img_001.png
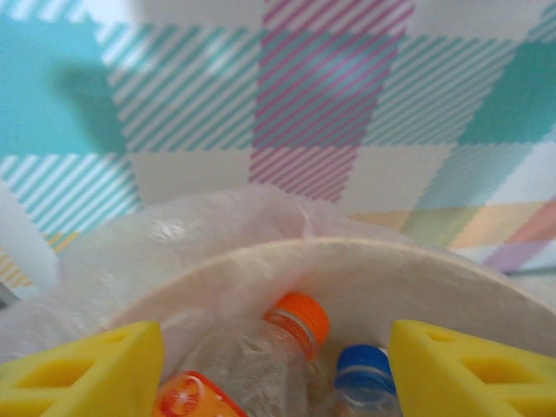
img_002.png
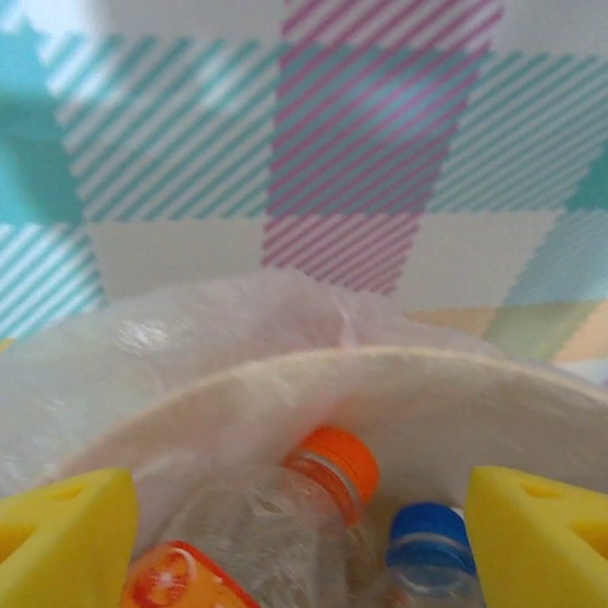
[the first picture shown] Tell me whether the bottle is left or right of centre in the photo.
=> right
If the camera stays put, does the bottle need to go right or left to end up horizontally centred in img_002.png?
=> left
